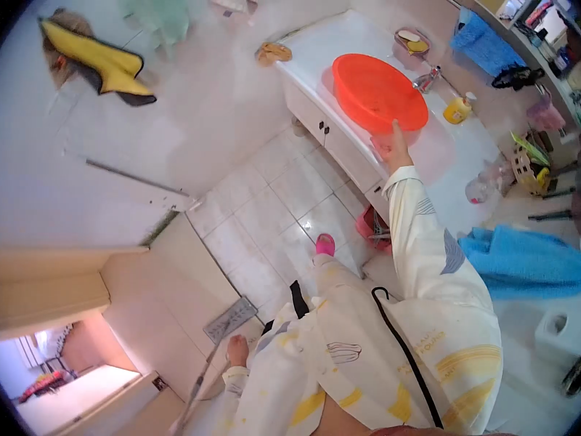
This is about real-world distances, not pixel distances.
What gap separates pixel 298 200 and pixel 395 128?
963 millimetres

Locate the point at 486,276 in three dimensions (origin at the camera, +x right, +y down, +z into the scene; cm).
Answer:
(39.4, 12.1, 31.0)

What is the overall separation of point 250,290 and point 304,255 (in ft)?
1.394

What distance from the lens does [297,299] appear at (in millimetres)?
540

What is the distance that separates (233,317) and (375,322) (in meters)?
1.240

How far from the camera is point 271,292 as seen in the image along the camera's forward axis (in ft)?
4.373

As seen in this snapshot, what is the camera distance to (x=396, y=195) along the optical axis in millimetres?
404

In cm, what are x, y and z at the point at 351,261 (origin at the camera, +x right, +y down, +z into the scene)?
(37.7, 27.3, 134.2)

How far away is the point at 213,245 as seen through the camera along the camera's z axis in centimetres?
145.4

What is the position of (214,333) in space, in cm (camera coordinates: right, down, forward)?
(-51.7, 77.9, 130.2)

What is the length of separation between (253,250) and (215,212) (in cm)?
36.4

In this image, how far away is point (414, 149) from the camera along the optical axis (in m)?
0.770

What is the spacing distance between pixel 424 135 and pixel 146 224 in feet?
5.551

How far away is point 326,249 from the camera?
1.354 metres

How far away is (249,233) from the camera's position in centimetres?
142.1

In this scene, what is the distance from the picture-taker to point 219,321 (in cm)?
130.1

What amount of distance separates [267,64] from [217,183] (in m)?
0.929

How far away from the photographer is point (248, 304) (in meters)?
1.314
